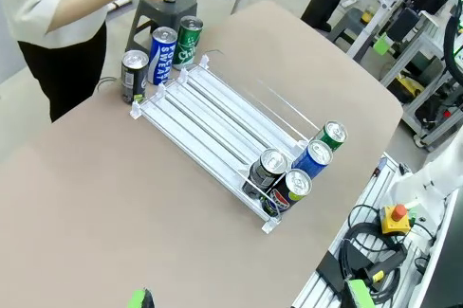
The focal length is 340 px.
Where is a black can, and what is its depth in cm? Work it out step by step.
Pixel: (268, 168)
Opposite edges: (253, 164), (273, 182)
Apparent size = √((273 - 253)² + (182 - 164)²) = 27 px
Physical size ≈ 4.7 cm
Depth = focal length · physical size / apparent size = 340 · 4.7 / 27 = 59.2 cm
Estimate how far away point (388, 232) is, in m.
0.901
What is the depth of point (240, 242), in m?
0.652
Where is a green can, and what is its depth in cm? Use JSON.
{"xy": [190, 30], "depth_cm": 68.4}
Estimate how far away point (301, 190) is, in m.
0.584
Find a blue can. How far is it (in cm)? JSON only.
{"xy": [164, 36], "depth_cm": 64.9}
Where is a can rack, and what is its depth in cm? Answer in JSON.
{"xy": [213, 123], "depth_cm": 74.1}
